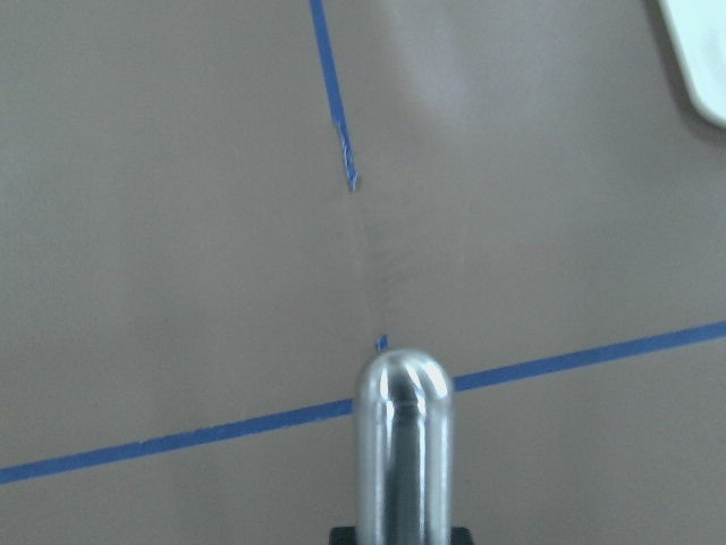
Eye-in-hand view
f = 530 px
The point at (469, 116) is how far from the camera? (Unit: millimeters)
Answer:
393 mm
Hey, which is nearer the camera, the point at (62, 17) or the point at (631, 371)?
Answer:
the point at (631, 371)
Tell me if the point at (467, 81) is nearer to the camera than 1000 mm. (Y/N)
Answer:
Y
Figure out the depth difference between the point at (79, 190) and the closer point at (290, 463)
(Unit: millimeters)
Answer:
51 mm
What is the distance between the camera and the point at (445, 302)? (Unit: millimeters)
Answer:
362 mm
